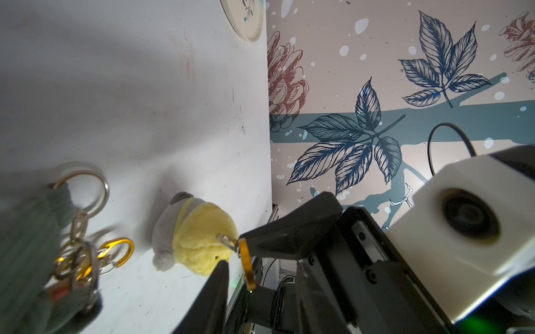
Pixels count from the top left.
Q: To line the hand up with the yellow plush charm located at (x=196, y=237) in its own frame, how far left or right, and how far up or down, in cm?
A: Aligning the claw with the yellow plush charm located at (x=196, y=237) in the gripper's own frame takes 5 centimeters left and 2 centimeters down.
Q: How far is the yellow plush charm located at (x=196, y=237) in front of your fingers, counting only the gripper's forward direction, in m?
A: 0.04 meters more.
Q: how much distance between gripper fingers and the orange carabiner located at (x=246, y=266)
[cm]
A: The orange carabiner located at (x=246, y=266) is 1 centimeter away.
